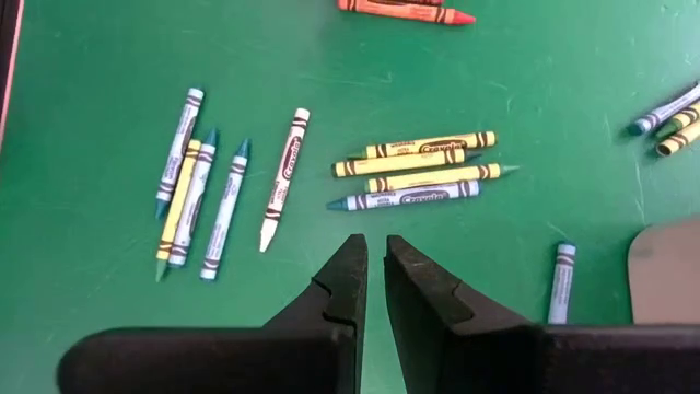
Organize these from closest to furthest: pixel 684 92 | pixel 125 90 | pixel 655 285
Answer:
pixel 655 285, pixel 684 92, pixel 125 90

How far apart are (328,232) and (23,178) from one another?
0.217m

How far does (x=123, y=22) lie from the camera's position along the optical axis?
0.263 m

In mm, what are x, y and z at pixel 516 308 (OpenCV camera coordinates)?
(94, 64, 197)

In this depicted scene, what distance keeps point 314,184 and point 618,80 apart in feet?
0.657

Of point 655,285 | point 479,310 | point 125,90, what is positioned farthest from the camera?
point 125,90

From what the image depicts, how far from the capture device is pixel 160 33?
257 millimetres

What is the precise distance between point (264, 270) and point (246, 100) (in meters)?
0.114

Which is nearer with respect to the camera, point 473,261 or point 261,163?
point 473,261

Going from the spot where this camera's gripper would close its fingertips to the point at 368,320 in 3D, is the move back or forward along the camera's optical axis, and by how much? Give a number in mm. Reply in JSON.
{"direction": "forward", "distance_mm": 94}

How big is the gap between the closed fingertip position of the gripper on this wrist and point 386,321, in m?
0.108

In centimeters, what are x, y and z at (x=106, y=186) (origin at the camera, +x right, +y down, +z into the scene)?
(-16.1, -0.4, 23.6)

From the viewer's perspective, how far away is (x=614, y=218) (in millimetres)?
202

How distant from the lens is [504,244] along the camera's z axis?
204 millimetres

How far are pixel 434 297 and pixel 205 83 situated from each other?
0.232m

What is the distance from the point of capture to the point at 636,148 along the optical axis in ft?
0.685

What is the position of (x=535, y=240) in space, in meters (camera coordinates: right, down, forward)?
(0.108, 0.027, 0.203)

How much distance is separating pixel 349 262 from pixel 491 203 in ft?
0.499

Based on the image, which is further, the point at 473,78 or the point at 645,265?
the point at 473,78

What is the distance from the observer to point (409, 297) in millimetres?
79

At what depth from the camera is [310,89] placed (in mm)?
237

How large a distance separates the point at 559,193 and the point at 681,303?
0.075 meters

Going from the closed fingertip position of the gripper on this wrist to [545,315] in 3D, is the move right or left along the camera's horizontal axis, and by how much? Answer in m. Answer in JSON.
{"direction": "right", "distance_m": 0.099}

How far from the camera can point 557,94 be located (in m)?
0.220

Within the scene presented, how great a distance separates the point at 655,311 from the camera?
0.172 metres

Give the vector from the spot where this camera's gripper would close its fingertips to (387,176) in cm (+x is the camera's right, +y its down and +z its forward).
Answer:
(1.4, -2.9, 10.9)

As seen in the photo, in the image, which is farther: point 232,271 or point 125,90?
point 125,90
